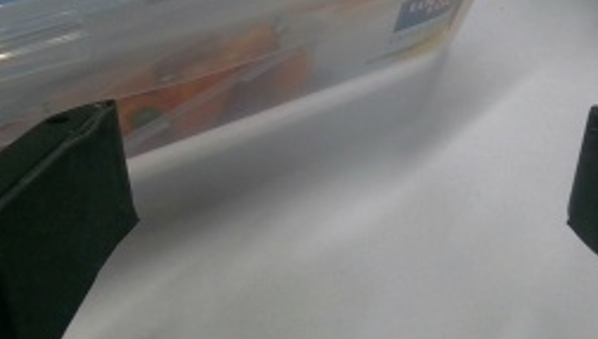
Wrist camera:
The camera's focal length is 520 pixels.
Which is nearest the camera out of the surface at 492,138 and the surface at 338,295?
The surface at 338,295

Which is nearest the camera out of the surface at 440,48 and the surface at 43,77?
The surface at 43,77

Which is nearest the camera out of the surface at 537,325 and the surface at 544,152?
The surface at 537,325

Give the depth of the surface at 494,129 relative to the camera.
0.162 metres

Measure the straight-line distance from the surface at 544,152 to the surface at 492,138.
0.017 metres

